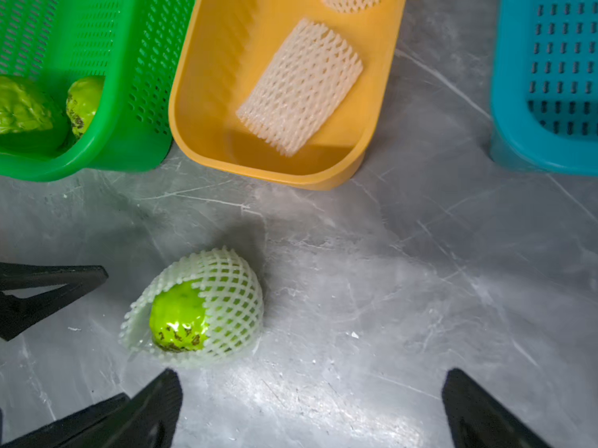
My fingers reach the blue basket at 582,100 once I move 21 cm to the right, 8 cm up and 16 cm forward.
The horizontal and vertical correction to target the yellow tray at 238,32 is 7 cm to the left and 13 cm up.
Moving straight along its axis, the tool tip reaches the level of the yellow tray after 24 cm.
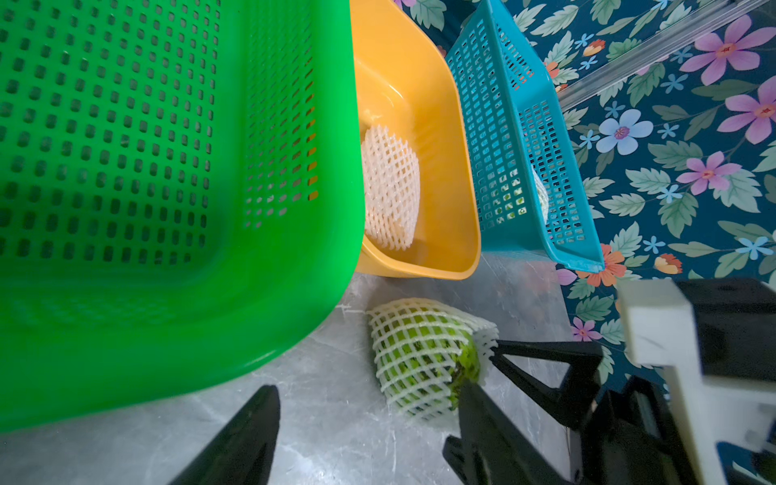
My fingers reach the yellow tub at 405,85 once I move 4 cm to the right, 10 cm up and 31 cm forward.
The horizontal and vertical correction to target the green basket at 182,184 is 11 cm to the left and 4 cm up.
Moving straight along its axis, the tool tip reaches the level of the blue basket at 494,63 after 32 cm.
